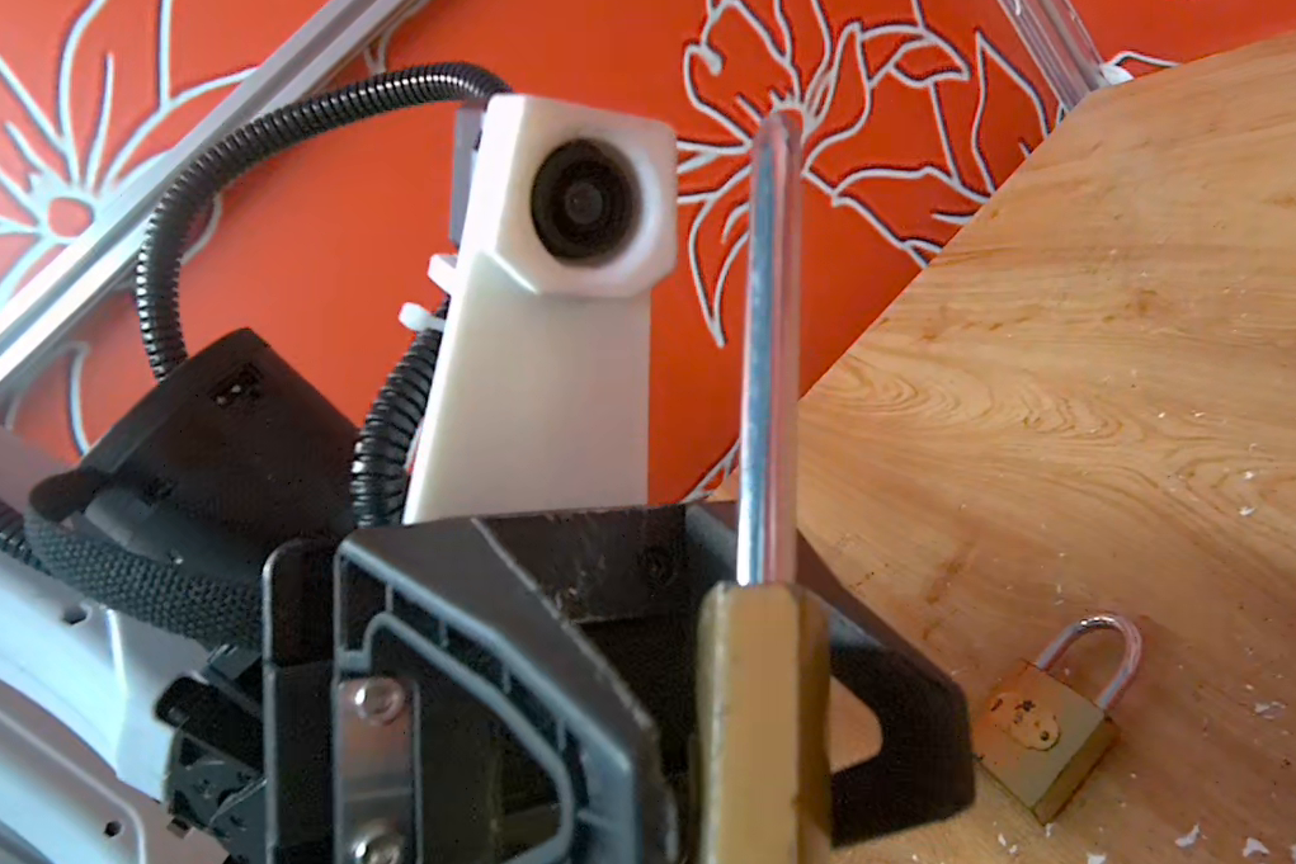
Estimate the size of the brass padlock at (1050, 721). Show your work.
Actual size ≈ 7.5 cm
Opposite edges: (1001, 783), (1130, 622)
Apparent size = √((1130 - 1001)² + (783 - 622)²) = 206 px
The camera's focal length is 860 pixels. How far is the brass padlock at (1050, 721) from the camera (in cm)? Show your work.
Depth = focal length × actual size / apparent size = 860 × 7.5 / 206 = 31.3 cm
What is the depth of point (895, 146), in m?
0.767
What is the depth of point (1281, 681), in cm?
26.0
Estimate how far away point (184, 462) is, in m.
0.197
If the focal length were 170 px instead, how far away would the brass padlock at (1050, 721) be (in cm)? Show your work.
Depth = focal length × actual size / apparent size = 170 × 7.5 / 206 = 6.2 cm
